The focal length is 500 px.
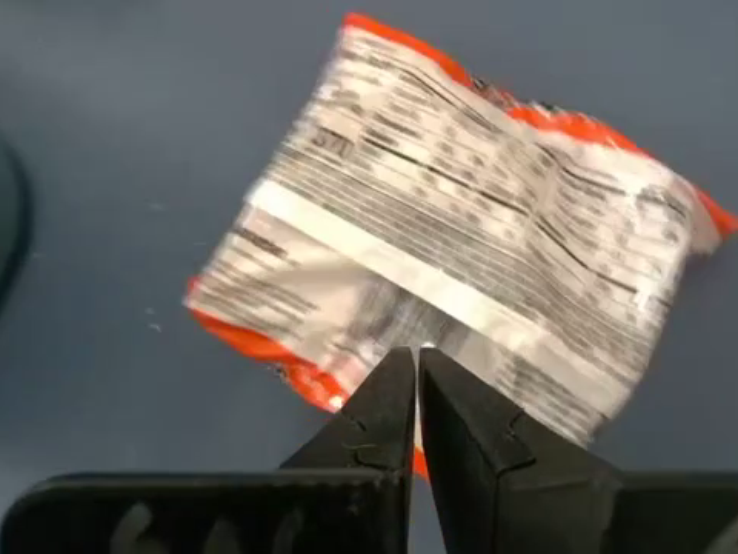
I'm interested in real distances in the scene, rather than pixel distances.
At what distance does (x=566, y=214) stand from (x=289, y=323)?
0.257 feet

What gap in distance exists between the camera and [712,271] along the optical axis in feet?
0.472

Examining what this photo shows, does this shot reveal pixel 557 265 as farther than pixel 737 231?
No

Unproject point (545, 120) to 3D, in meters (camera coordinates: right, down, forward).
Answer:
(0.047, -0.042, 0.133)

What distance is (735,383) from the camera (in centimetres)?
14.0

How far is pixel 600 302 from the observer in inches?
4.73

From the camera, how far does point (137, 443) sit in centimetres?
18.3

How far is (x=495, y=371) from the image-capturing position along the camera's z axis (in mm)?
118

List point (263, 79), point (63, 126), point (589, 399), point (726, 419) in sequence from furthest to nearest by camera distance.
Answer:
point (63, 126)
point (263, 79)
point (726, 419)
point (589, 399)

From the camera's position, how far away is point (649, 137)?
0.497 ft

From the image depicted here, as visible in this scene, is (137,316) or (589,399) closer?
(589,399)

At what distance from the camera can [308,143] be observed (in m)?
0.138

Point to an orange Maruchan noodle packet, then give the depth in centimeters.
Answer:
(474, 248), 12.1 centimeters

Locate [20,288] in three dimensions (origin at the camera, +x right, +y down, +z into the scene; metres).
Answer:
(-0.143, 0.005, 0.202)

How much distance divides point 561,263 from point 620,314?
0.060 feet

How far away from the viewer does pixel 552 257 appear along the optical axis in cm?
12.1

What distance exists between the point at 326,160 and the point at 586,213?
0.225 ft

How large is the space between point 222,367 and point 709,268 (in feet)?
0.524
